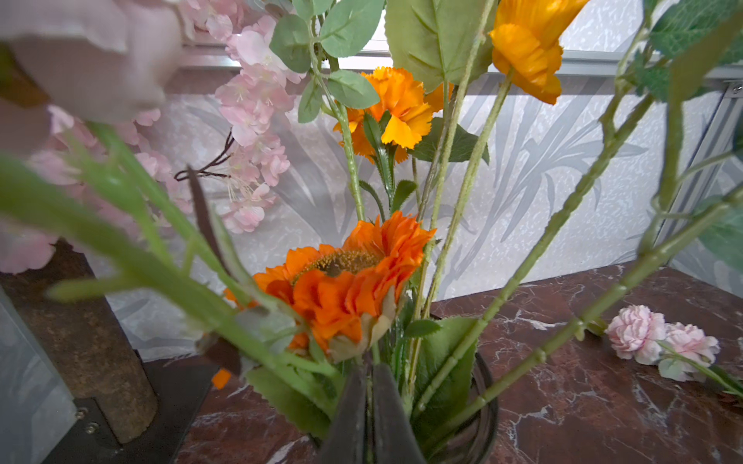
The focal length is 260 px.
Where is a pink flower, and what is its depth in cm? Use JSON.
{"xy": [636, 329], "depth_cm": 35.2}
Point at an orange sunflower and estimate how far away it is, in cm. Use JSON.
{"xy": [411, 107], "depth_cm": 17.6}
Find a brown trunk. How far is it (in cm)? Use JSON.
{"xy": [78, 332], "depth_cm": 24.1}
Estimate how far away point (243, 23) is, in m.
0.267
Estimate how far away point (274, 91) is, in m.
0.224
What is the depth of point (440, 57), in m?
0.173
